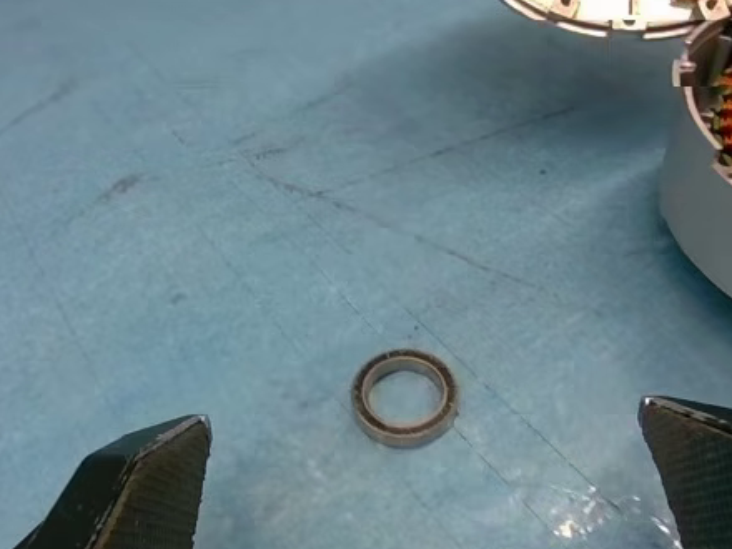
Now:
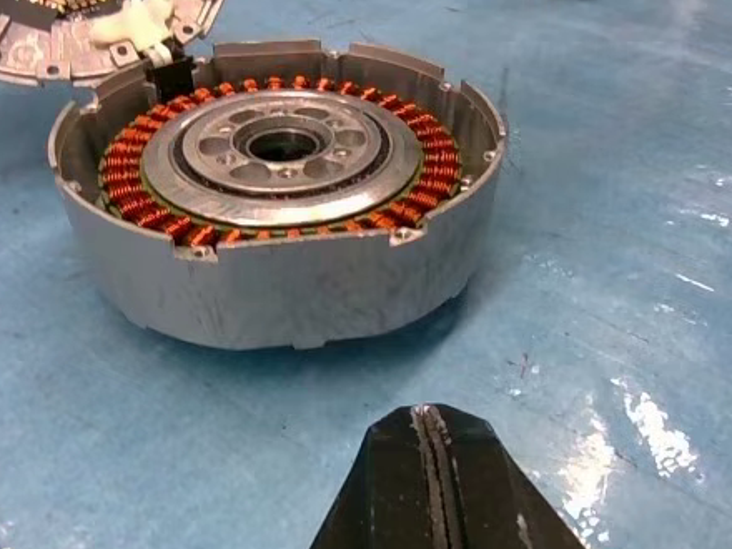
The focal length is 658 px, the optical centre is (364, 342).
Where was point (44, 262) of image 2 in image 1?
[593, 232]
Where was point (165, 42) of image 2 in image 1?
out of view
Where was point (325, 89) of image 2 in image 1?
out of view
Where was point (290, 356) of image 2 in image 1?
out of view
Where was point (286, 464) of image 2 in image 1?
out of view
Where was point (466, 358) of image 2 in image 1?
out of view
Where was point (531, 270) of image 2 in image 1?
out of view
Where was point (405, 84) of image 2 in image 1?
out of view
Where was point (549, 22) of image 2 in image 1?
out of view
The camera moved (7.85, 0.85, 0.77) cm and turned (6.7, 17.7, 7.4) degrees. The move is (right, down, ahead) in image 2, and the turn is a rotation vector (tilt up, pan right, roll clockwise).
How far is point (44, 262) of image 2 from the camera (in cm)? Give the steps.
Match in image 1: (593, 232)
Lens distortion: small
Corrected for the turn = (593, 232) rotated by (-6.7, -17.7, -7.4) degrees = (370, 300)
Parallax in x = 370 − 44 = 326 px
Pixels from centre = 370 − 364 = 6 px
Depth = (focal length × move right − pixels from centre × move ahead) / parallax = (658 × 7.85 − 6 × 0.77) / 326 = (5165.3 − 4.62) / 326 = 5160.68 / 326 = 15.8 cm
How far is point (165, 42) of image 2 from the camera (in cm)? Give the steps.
Match in image 1: out of view, so can't triangulate
Depth by eye ≈ 16.1 cm
